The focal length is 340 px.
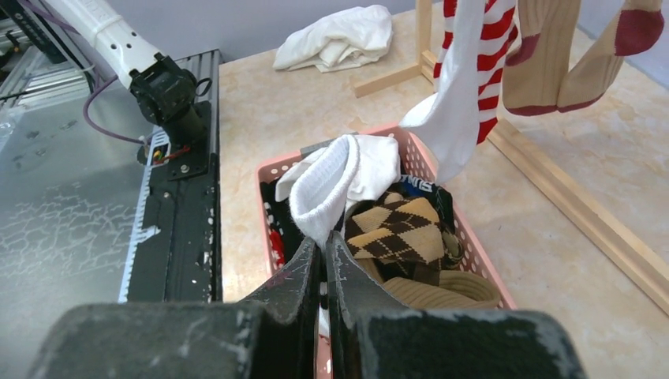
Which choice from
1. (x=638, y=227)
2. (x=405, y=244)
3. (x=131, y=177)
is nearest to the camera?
(x=405, y=244)

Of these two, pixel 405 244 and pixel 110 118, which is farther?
pixel 110 118

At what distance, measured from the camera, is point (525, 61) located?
36.6 cm

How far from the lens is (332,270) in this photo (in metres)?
0.101

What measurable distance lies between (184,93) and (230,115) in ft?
0.442

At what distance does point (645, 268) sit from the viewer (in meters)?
0.340

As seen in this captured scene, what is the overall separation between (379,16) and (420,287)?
1.861 feet

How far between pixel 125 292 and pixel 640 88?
81.6 cm

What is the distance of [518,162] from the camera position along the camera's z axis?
1.525ft

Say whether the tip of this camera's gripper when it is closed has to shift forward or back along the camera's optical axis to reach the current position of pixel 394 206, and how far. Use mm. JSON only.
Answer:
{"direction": "forward", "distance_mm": 199}

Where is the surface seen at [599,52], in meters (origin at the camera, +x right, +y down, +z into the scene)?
(0.258, -0.136, 0.329)

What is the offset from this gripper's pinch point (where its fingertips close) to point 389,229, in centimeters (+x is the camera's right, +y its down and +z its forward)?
(5.7, 1.6, 18.1)

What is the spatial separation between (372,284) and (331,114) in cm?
54.5

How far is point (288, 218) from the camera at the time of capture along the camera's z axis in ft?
1.311

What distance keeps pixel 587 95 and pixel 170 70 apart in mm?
556

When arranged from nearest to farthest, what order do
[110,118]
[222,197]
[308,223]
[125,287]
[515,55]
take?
[308,223] → [515,55] → [125,287] → [222,197] → [110,118]

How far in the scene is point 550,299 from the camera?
0.366m

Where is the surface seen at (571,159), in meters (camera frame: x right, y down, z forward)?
(0.328, -0.044, 0.468)

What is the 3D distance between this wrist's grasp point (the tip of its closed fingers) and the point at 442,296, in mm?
193

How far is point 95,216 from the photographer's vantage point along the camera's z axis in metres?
0.546

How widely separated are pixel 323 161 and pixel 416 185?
0.881 feet

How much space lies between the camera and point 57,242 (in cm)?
52.5

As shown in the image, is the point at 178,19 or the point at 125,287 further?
the point at 178,19

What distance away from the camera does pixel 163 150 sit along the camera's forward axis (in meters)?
0.621

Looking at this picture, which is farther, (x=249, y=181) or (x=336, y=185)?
(x=249, y=181)

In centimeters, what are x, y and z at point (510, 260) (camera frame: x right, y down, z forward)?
(20.7, 8.1, 39.8)

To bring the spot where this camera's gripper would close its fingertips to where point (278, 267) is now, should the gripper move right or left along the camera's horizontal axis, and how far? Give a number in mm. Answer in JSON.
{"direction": "left", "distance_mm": 57}
